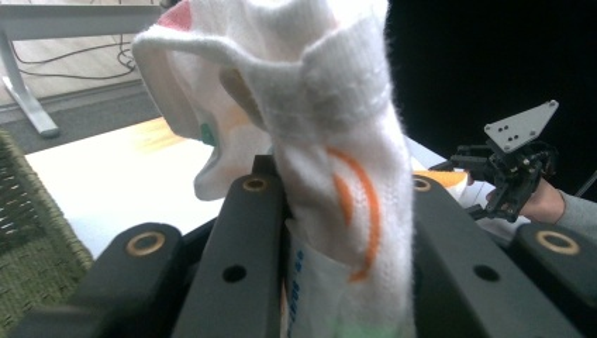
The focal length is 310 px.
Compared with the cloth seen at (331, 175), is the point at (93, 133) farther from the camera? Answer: Yep.
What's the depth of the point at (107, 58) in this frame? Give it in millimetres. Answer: 1944 mm.
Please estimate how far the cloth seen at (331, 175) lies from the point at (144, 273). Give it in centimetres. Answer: 4.0 cm.
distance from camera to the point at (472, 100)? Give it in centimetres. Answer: 97.8 cm.
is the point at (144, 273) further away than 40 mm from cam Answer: Yep.
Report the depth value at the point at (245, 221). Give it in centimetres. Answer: 6.8 cm.
